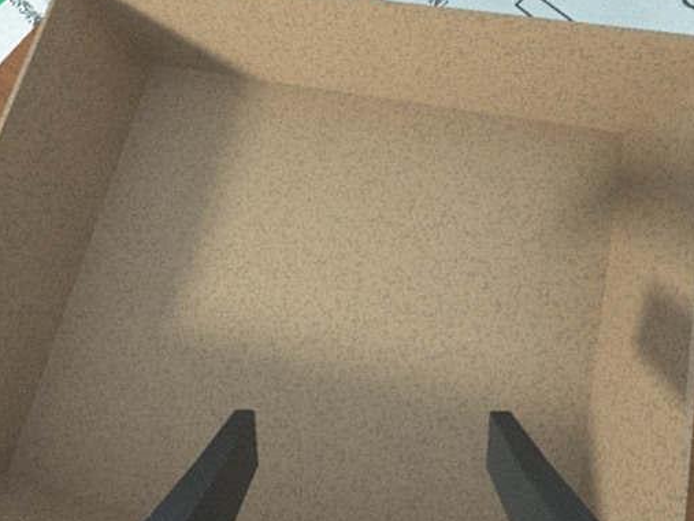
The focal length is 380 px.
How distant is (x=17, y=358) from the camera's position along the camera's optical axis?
223 mm

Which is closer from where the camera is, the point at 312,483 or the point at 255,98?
the point at 312,483

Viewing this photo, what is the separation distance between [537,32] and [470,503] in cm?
22.8

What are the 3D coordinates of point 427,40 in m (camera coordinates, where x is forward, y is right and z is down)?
(0.192, 0.041, -0.109)

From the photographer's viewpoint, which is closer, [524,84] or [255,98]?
[524,84]

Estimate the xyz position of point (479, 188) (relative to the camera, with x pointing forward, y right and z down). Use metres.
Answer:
(0.223, 0.079, -0.042)

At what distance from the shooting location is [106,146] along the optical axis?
0.25 m

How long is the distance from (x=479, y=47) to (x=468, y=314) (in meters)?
0.14

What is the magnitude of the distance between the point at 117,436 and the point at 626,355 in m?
0.27

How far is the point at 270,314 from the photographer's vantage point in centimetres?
22.6

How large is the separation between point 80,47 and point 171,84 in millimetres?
55

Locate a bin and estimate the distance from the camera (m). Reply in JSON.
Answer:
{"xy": [322, 288], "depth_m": 0.225}

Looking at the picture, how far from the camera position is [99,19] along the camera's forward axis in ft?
0.77

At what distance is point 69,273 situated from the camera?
9.63 inches

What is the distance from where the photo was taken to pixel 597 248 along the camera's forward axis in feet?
0.68

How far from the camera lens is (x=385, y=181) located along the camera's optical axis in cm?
23.3

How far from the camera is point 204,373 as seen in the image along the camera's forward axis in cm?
22.5
